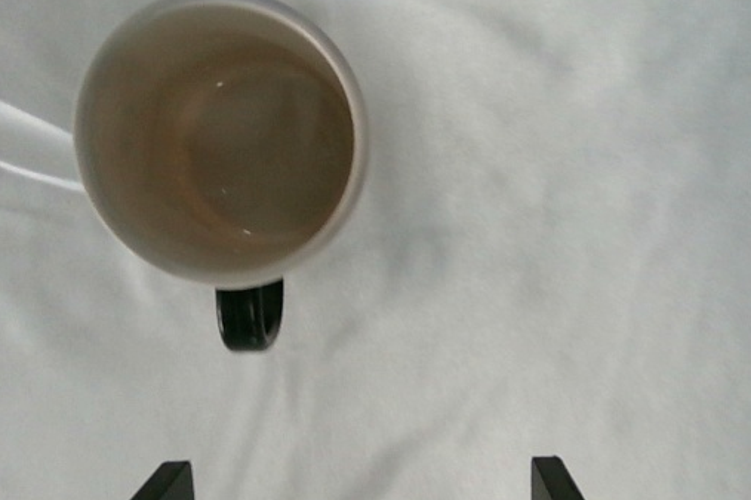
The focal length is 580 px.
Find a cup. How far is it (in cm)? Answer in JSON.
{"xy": [218, 130], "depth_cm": 26.3}
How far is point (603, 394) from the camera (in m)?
0.29
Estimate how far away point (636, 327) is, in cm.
28.6
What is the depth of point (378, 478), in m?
0.29
